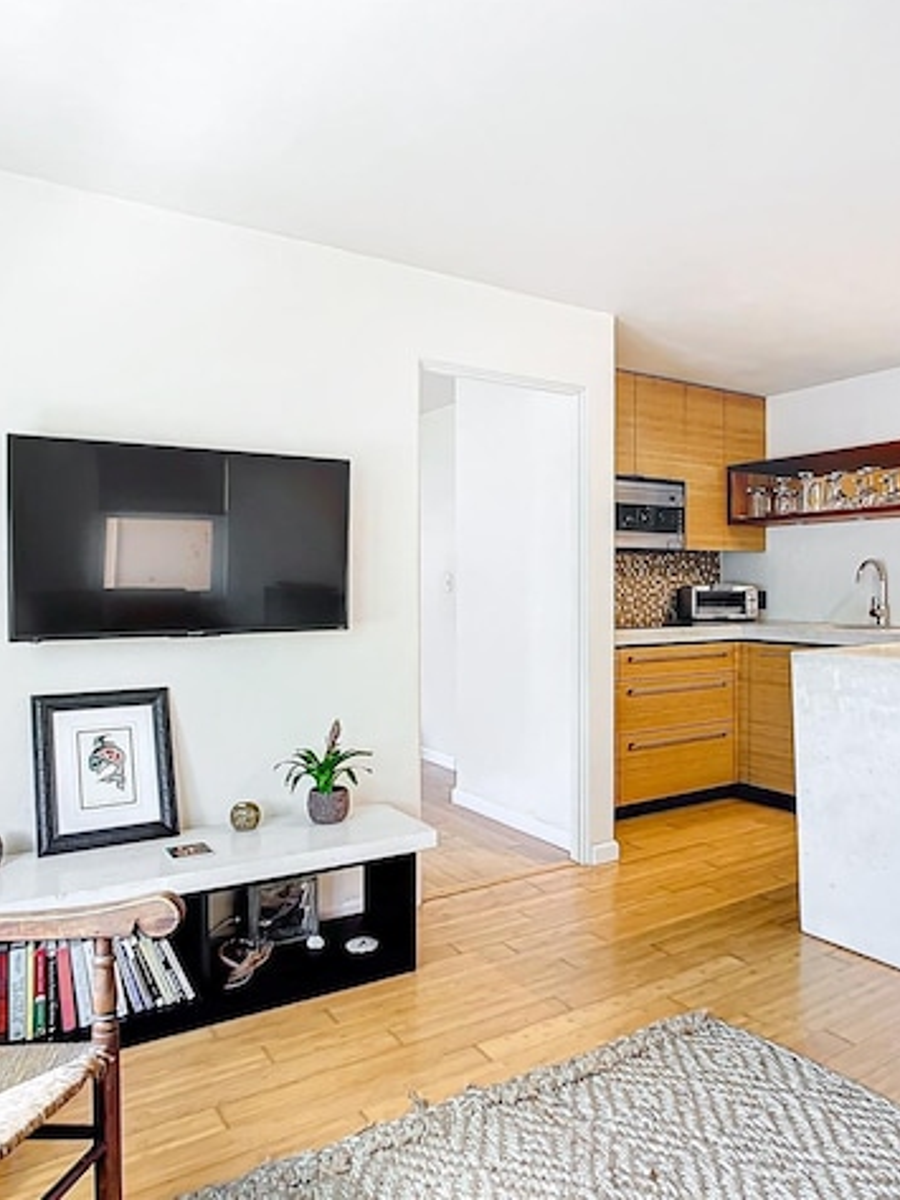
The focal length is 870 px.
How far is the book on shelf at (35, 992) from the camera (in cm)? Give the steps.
Edge pixels: (35, 943), (35, 1038)
True size ≈ 24.0 cm
Size in the image = 1038 − 943 = 95 px
Depth = focal length × true size ÷ size in the image = 870 × 24.0 ÷ 95 = 219.8 cm
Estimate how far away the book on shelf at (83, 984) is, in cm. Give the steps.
Edge pixels: (80, 940), (85, 1028)
True size ≈ 22.6 cm
Size in the image = √((85 − 80)² + (1028 − 940)²) = 88 px
Depth = focal length × true size ÷ size in the image = 870 × 22.6 ÷ 88 = 223.4 cm
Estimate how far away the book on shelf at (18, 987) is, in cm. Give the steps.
Edge pixels: (21, 943), (17, 1041)
True size ≈ 24.2 cm
Size in the image = √((21 − 17)² + (1041 − 943)²) = 98 px
Depth = focal length × true size ÷ size in the image = 870 × 24.2 ÷ 98 = 214.8 cm
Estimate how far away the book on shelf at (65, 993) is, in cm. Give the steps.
Edge pixels: (60, 942), (68, 1033)
True size ≈ 23.3 cm
Size in the image = √((68 − 60)² + (1033 − 942)²) = 91 px
Depth = focal length × true size ÷ size in the image = 870 × 23.3 ÷ 91 = 222.8 cm
